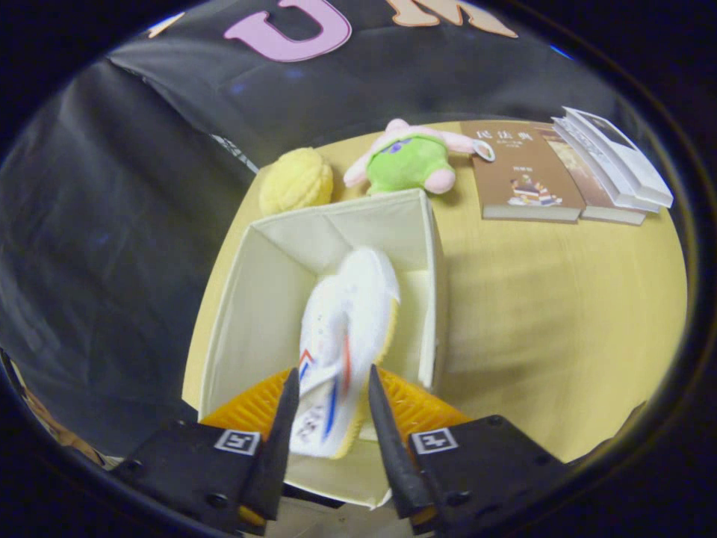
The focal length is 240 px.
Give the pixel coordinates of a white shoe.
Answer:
[346,322]

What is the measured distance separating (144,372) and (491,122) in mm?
1110

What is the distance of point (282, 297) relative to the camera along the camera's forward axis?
30.1cm

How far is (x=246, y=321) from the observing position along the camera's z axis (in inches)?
9.54

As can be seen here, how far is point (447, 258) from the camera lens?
333mm

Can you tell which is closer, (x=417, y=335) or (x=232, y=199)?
(x=417, y=335)

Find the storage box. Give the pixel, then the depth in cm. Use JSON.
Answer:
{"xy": [275, 300], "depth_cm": 28.9}

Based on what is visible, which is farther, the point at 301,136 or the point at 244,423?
the point at 301,136

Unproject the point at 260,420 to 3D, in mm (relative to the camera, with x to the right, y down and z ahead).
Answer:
(-40, 72, 77)

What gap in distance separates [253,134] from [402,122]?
0.513 metres

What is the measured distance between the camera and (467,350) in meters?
0.271

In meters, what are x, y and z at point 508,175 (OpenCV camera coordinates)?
(0.234, -0.166, 0.302)

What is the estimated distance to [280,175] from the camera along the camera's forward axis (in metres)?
0.422

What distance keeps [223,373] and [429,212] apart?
0.848 feet

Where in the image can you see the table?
(551, 314)

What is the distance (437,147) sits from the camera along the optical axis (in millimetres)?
305

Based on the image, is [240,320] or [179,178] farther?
[179,178]

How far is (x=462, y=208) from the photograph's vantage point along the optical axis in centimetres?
35.2

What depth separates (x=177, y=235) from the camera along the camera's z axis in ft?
1.866

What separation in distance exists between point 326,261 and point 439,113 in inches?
24.11
